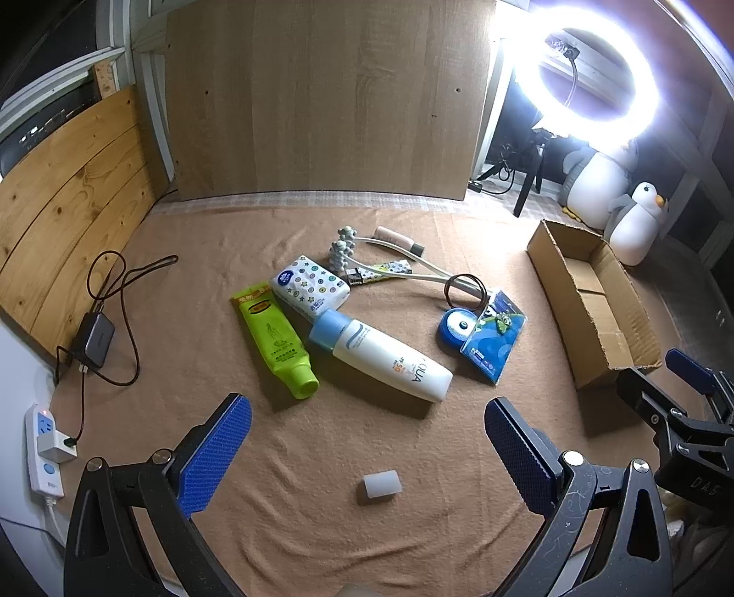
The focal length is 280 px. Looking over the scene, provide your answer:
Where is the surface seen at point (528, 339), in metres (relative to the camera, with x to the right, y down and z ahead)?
(0.205, 0.032, 0.319)

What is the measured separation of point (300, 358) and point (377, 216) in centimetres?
26.5

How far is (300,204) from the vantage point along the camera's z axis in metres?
0.443

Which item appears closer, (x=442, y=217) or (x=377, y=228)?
(x=377, y=228)

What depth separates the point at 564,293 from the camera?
0.317m

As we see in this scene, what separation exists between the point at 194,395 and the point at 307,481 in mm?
147

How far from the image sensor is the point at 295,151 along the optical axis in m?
0.412

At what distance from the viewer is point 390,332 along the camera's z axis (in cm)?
31.1

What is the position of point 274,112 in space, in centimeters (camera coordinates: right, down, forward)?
(-15.4, -32.8, 35.7)

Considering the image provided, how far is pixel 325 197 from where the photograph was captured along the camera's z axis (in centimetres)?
45.7

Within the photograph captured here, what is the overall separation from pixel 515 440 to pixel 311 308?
0.242 metres

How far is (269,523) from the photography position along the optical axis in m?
0.188

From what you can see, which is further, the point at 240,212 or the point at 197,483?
the point at 240,212

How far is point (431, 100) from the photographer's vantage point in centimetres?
35.5

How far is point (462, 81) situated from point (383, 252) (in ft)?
1.073

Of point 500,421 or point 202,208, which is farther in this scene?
point 202,208

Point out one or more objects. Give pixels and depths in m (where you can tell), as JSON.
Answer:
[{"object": "green tube", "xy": [275, 339], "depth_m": 0.282}, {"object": "dark hair ring", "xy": [465, 291]}, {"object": "white sunscreen bottle", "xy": [380, 354], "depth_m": 0.264}, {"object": "tan blanket", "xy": [321, 459], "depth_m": 0.229}, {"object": "charger", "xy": [93, 337]}, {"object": "small pink bottle", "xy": [399, 240], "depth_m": 0.374}]

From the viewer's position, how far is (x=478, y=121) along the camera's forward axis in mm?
375
